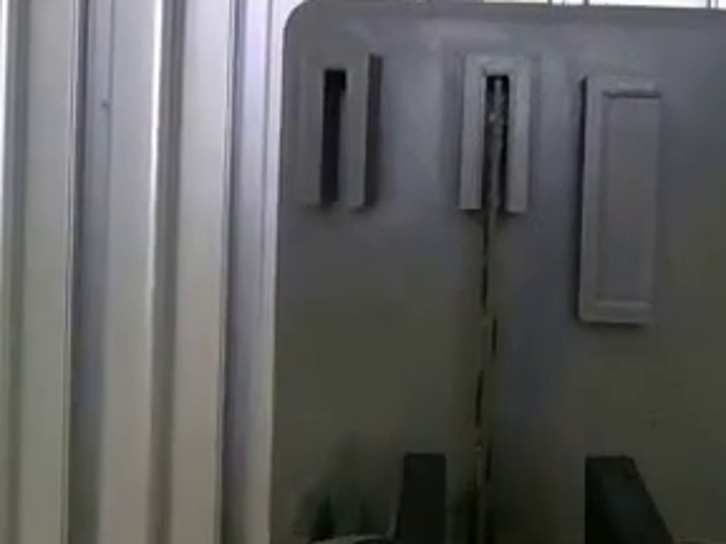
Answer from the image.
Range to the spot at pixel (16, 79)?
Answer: About 25.8 cm.
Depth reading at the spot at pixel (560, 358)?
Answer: I'd estimate 24.2 cm.
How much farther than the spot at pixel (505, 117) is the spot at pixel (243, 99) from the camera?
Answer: My estimate is 3.4 cm.
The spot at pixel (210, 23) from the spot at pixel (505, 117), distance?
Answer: It's about 8.3 cm.
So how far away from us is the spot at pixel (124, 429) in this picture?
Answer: 26.3 cm.
